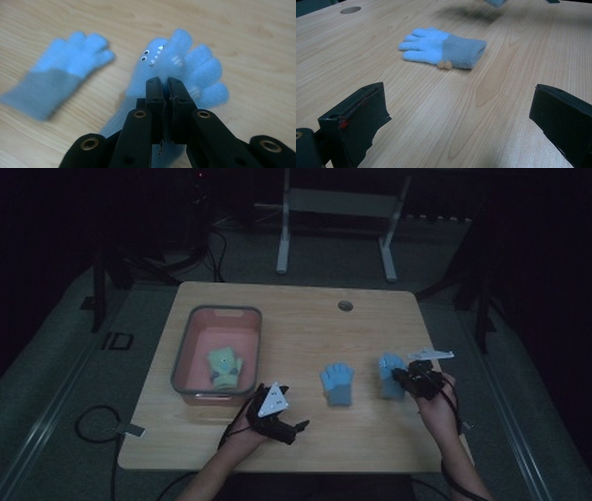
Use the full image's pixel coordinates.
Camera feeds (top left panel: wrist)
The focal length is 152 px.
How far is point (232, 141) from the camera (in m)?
0.054
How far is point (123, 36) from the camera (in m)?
0.226
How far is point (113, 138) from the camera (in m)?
0.065
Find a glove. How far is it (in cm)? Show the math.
Pixel: (66, 70)
Edge pixels: (18, 109), (99, 35)
Apparent size = √((99 − 18)² + (109 − 35)²) = 110 px
Real size ≈ 12.8 cm
Depth = focal length × real size / apparent size = 152 × 12.8 / 110 = 17.7 cm
